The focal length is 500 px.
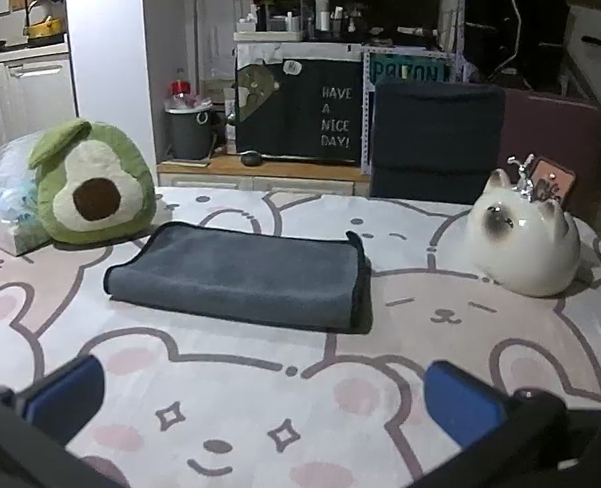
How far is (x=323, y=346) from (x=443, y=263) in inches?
9.24

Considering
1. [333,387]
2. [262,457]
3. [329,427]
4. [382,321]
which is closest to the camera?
[262,457]

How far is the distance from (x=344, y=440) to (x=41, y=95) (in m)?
2.569

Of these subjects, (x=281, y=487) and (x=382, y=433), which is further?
(x=382, y=433)

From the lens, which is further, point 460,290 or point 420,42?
point 420,42

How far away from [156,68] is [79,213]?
1865 mm

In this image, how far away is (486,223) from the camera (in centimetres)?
60.2

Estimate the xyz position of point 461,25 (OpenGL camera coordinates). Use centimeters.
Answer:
(70.3, 93.3, -190.1)

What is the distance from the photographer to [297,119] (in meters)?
2.322

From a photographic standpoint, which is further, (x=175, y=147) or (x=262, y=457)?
(x=175, y=147)

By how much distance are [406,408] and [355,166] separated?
203.3 cm

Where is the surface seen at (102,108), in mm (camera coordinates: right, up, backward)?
(-995, 693, -2306)

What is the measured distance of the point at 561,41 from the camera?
1815 mm

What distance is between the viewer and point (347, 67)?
2.161 meters

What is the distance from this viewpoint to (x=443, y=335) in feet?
1.682

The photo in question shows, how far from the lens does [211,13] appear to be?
2457 millimetres

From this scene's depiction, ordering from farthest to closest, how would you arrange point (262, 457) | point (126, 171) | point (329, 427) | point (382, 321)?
point (126, 171)
point (382, 321)
point (329, 427)
point (262, 457)

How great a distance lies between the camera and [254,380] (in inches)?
17.87

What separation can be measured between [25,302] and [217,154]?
2044 millimetres

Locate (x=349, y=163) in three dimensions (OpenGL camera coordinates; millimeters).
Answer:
(240, 387, -2372)

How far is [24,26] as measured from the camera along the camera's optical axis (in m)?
2.489

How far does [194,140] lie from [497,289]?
206.7 cm

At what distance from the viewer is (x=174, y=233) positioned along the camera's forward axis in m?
0.685
